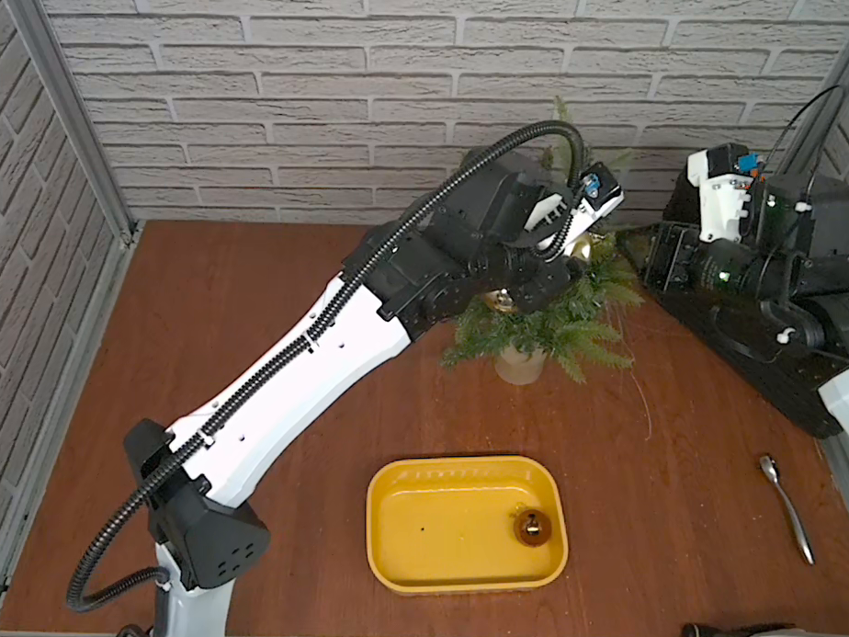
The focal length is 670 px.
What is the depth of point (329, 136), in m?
1.120
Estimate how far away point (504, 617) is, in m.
0.818
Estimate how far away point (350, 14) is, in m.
0.957
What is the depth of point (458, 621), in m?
0.816
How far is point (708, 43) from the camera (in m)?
0.993
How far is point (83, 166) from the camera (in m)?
1.115
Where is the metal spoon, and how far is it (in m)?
(770, 465), 0.922 m
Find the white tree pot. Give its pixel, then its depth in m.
(514, 369), 1.003 m
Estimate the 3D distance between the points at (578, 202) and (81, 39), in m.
0.812
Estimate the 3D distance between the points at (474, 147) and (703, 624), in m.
0.777
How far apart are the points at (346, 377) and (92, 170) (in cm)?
85.2
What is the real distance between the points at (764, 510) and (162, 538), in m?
0.783
